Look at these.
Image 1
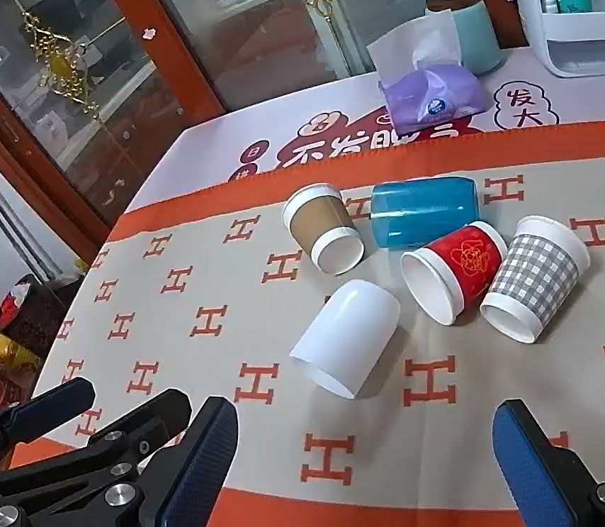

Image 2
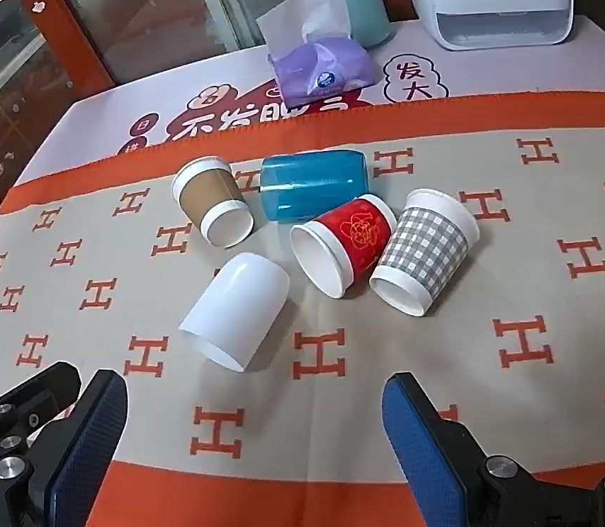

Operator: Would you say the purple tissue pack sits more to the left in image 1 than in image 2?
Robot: no
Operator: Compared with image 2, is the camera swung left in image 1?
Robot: yes
